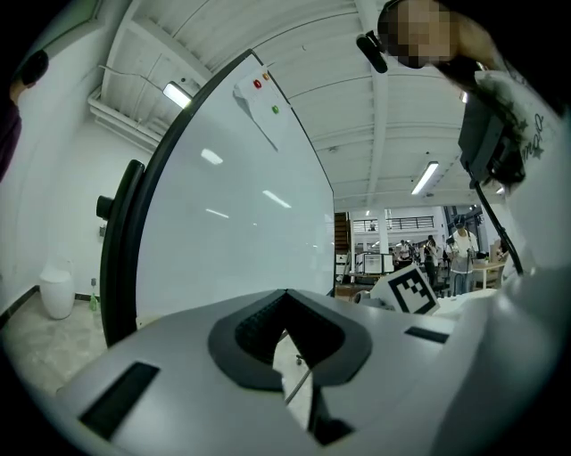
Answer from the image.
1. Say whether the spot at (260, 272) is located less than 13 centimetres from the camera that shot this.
Nope
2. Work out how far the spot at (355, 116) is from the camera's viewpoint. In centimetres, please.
135.3 centimetres
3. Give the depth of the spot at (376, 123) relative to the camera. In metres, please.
1.327 metres
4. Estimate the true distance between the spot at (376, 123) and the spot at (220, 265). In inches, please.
88.1 inches
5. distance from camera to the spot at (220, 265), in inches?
7.8 inches
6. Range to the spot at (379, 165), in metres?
2.087 metres
